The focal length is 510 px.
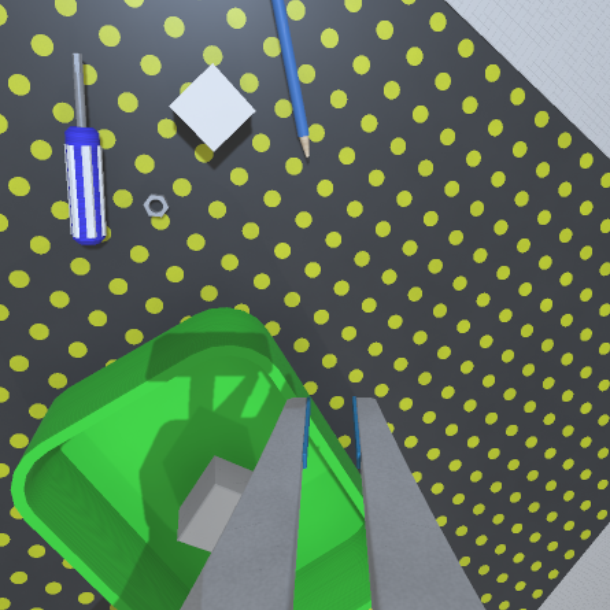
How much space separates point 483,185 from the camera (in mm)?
361

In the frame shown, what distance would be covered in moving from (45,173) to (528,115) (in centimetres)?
31.9

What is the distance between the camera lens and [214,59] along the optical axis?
0.995 feet

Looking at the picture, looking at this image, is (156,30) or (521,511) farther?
(521,511)

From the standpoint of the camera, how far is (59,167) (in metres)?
0.310

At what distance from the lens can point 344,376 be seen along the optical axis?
39.3cm

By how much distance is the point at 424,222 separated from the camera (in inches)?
14.27

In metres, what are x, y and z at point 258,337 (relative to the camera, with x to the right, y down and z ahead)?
(-0.029, 0.020, 0.328)

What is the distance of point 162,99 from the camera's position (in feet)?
1.004

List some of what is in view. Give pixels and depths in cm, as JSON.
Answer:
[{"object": "screwdriver", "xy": [84, 170], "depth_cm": 29.5}, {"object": "pen", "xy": [287, 47], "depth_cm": 30.1}, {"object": "nut", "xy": [152, 211], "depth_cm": 32.2}, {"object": "cube", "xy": [213, 107], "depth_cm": 28.2}, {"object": "bin", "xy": [162, 457], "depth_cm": 38.5}, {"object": "block", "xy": [211, 503], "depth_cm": 36.6}]

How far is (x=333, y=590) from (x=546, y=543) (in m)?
0.225

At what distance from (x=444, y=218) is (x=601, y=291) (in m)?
0.158

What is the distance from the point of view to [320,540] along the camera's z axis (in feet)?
1.439

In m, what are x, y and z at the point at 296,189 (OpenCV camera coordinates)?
(-0.005, -0.077, 0.339)

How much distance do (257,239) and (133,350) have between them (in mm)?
112

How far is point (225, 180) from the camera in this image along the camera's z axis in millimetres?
329
